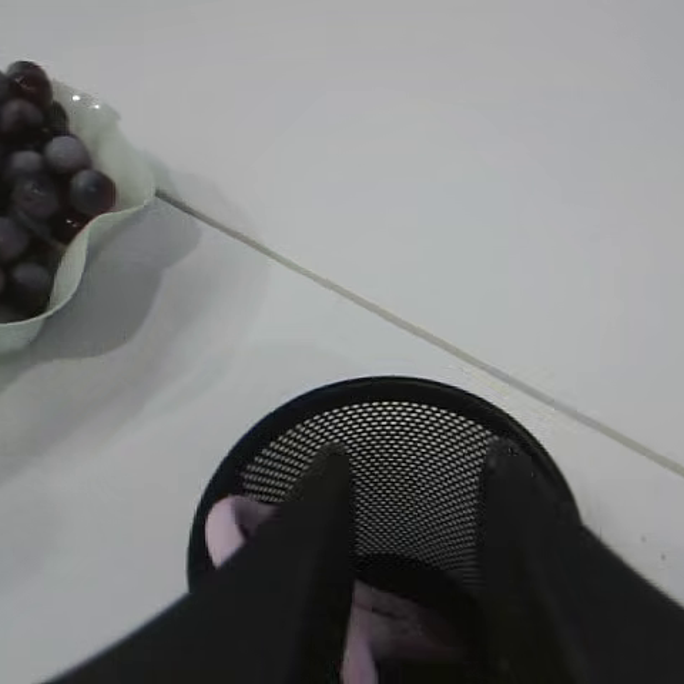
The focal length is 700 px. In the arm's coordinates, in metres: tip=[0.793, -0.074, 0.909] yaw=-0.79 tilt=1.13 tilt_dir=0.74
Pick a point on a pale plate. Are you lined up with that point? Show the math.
Pale plate: pixel (134, 178)
Going straight down, the gripper lands at: (372, 669)
Error right in the picture ≈ -0.113 m
Error up in the picture ≈ 0.195 m
Picture right, in the arm's axes = (cos(yaw), sin(yaw)) = (cos(-0.79), sin(-0.79)) = (0.704, -0.710)
Picture up, in the arm's axes = (-sin(yaw), cos(yaw)) = (0.710, 0.704)
Move = error right * picture right + error up * picture up = -0.113 * (0.704, -0.710) + 0.195 * (0.710, 0.704) = (0.059, 0.218) m
New position = tip + move = (0.793, -0.074) + (0.059, 0.218) = (0.852, 0.144) m
Length of the move = sqrt(0.059^2 + 0.218^2) = 0.226 m
Lined up (within 0.02 m)? 0.226 >= 0.02, so no
